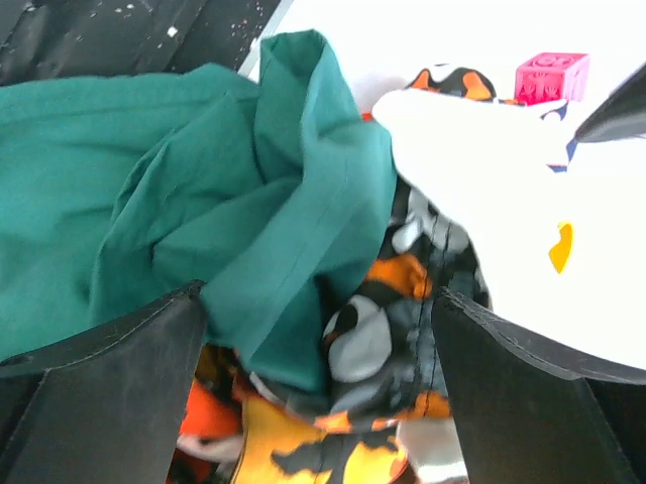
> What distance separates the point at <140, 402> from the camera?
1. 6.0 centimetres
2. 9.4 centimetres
2.
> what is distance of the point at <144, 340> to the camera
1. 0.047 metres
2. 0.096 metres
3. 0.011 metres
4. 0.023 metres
2.
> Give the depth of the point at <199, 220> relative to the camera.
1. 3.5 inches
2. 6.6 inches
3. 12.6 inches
2.
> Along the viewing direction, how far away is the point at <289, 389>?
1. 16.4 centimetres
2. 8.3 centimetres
1.
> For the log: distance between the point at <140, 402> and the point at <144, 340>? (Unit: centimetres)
1.5 centimetres
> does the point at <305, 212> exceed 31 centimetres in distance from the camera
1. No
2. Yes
1.
